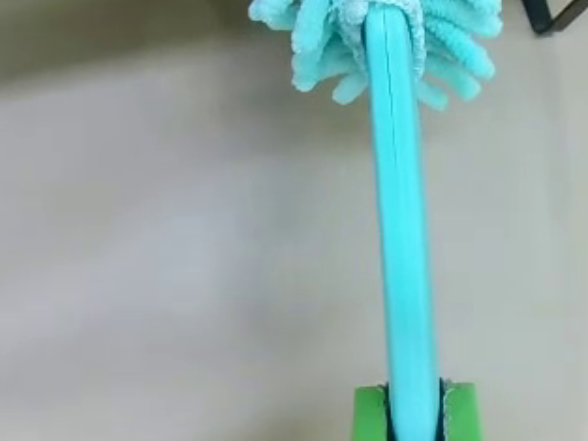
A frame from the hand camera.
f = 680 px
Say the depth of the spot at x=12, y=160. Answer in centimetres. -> 25 cm
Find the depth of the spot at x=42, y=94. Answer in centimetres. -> 25 cm
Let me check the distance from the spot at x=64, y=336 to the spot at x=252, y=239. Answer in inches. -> 3 in
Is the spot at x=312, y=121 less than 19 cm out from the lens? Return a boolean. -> false
